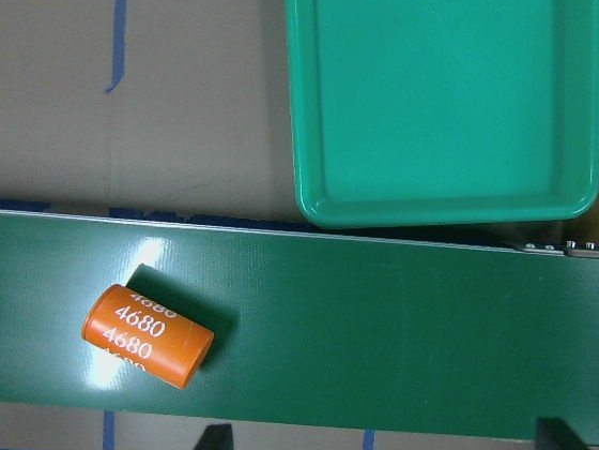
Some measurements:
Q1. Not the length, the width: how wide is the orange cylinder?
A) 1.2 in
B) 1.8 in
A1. B

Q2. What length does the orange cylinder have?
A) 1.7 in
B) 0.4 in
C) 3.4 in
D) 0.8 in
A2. C

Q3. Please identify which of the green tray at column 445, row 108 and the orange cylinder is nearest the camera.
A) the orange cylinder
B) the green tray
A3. A

